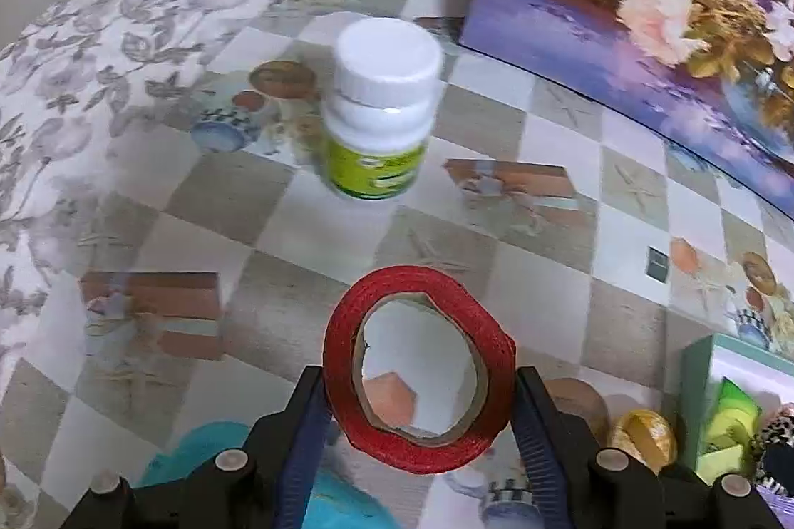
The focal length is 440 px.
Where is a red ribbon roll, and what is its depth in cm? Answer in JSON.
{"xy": [420, 455], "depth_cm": 11.0}
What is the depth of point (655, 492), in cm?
6.2
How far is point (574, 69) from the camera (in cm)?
33.0
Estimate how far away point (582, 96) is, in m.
0.35
